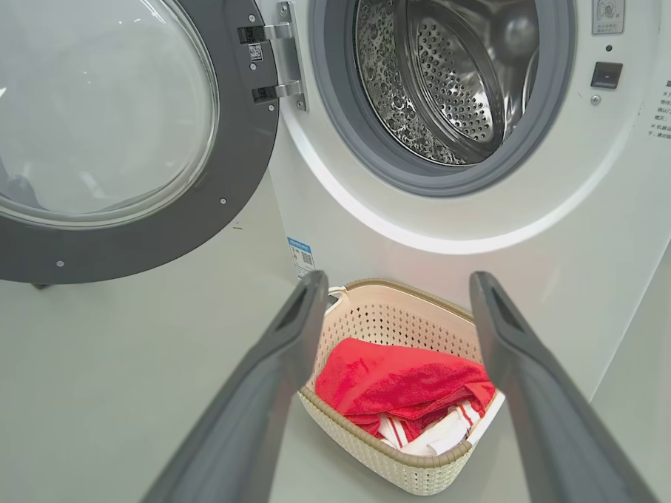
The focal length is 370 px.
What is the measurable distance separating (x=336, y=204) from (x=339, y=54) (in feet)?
0.673

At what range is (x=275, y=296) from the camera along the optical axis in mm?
766

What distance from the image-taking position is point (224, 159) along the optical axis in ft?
1.584

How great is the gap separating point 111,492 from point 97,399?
6.83 inches

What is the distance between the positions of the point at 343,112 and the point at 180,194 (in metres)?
0.231

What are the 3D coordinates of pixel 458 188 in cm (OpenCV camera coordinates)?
(14.5, -7.5, 41.7)

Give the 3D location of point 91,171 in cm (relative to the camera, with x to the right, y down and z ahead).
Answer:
(-25.3, -8.4, 40.6)

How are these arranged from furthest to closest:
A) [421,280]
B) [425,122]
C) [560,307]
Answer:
[425,122] → [421,280] → [560,307]

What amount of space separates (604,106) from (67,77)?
1.601 ft

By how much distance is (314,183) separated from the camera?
0.569 meters

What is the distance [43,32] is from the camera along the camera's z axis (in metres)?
0.336

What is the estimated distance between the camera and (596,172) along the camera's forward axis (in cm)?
30.5

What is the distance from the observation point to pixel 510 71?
0.617 m

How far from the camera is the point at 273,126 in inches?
19.92

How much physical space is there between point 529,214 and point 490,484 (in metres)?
0.333

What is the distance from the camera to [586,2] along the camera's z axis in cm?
25.7

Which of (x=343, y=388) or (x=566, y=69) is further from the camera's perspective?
(x=343, y=388)

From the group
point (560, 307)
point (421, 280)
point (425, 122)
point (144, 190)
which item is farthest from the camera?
point (425, 122)

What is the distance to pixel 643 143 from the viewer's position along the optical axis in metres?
0.262

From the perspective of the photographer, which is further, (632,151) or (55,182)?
(55,182)

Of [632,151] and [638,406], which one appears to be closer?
[632,151]

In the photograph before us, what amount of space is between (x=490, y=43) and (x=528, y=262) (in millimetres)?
452

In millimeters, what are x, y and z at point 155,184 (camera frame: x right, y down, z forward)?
(-208, -78, 448)
